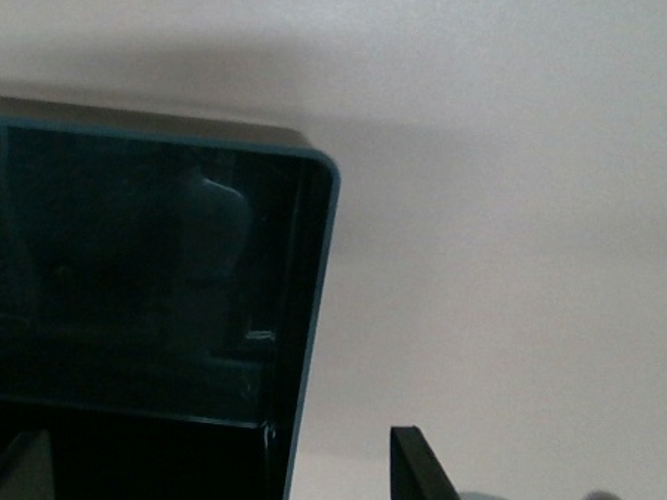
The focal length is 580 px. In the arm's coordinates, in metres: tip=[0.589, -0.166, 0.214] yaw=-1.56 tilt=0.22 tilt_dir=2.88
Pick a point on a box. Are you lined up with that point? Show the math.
Box: at (92, 276)
Spot straight below the gripper: (259, 206)
Error right in the image ≈ -0.118 m
Error up in the image ≈ -0.052 m
Image right, in the arm's axes = (cos(yaw), sin(yaw)) = (cos(-1.56), sin(-1.56)) = (0.011, -1.000)
Image up, in the arm's axes = (-sin(yaw), cos(yaw)) = (1.000, 0.011)
Move = error right * image right + error up * image up = -0.118 * (0.011, -1.000) + (-0.052) * (1.000, 0.011) = (-0.053, 0.117) m
New position = tip + move = (0.589, -0.166) + (-0.053, 0.117) = (0.536, -0.049) m
Length of the move = sqrt((-0.053)^2 + 0.117^2) = 0.128 m
Lined up (within 0.02 m)? 0.128 >= 0.02, so no
